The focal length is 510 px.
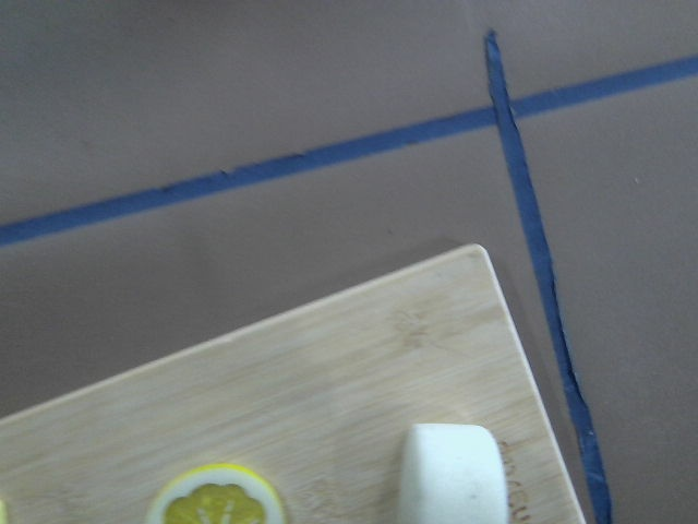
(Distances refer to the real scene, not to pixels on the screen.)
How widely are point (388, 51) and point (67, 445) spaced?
0.753ft

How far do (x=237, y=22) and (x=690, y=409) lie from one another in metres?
0.283

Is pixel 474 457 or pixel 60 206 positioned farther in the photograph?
pixel 60 206

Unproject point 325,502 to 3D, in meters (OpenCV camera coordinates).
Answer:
(-0.010, 0.102, 0.219)

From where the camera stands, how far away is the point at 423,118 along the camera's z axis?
0.242 meters

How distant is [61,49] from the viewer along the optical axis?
0.780ft

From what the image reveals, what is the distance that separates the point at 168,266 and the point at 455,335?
134 millimetres

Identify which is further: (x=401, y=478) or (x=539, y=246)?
(x=539, y=246)

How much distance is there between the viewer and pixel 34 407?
22.1cm

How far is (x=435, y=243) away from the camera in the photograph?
239mm

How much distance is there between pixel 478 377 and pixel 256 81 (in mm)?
170

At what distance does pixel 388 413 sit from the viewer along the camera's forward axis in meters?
0.220

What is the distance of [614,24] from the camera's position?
0.247 metres

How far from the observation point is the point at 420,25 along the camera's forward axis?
244 mm

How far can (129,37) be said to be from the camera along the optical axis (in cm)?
23.9

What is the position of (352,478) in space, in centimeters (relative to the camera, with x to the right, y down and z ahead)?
(0.1, 9.2, 21.9)

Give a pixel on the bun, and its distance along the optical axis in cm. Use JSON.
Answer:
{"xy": [453, 476], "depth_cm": 18.5}

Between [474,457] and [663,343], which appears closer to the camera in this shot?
[474,457]
